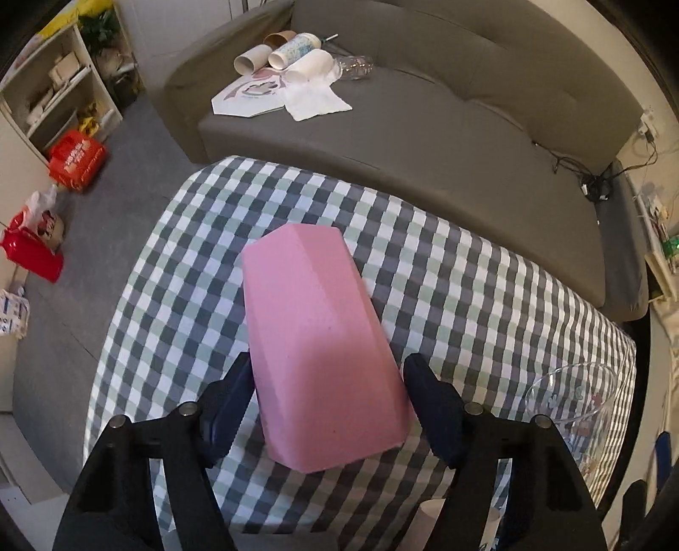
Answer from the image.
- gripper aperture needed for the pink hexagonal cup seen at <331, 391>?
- The span of the pink hexagonal cup seen at <331, 391> from edge to edge is 5.3 cm.
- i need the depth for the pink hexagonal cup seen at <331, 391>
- Looking through the camera, the pink hexagonal cup seen at <331, 391> is about 8.2 cm away.
